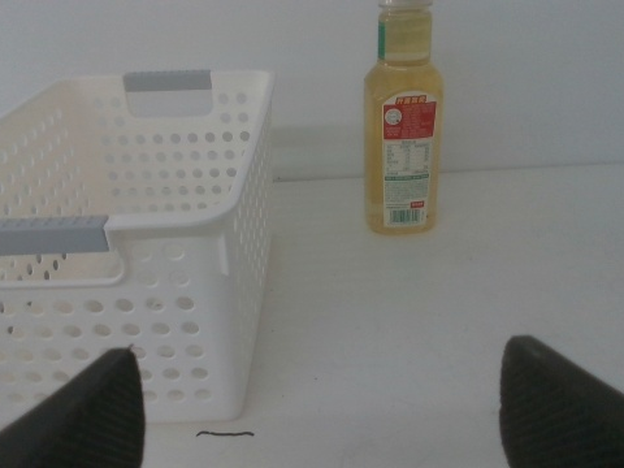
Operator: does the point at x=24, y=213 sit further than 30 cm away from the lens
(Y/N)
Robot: Y
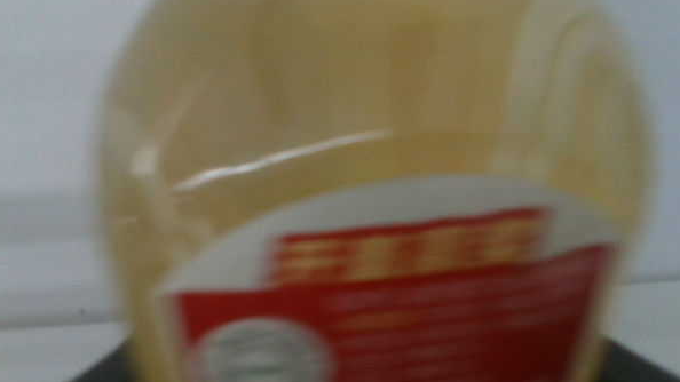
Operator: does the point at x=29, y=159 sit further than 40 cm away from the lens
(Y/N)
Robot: N
